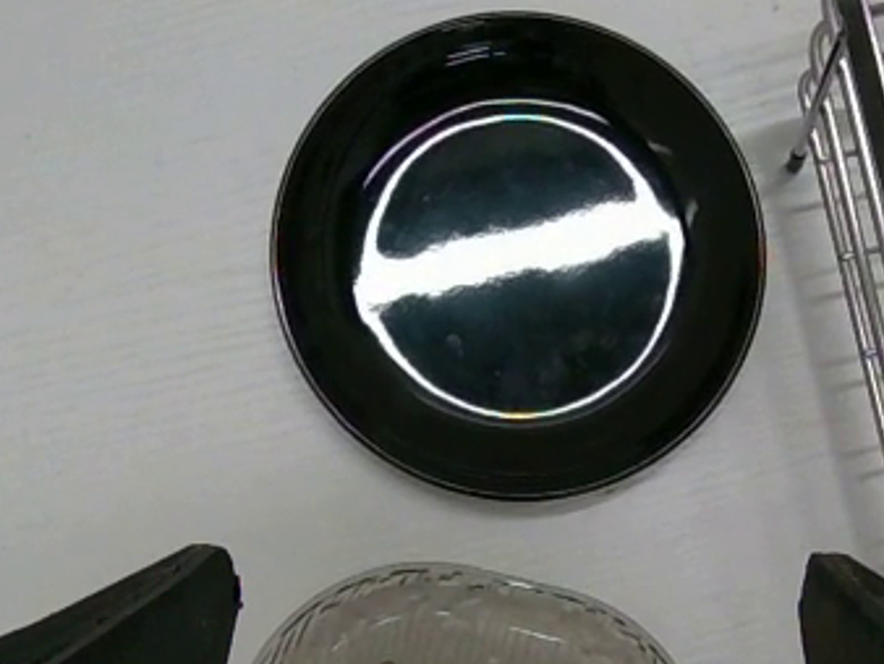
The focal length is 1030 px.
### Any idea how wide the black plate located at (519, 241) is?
around 5.8 inches

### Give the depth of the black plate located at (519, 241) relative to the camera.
around 12.6 inches

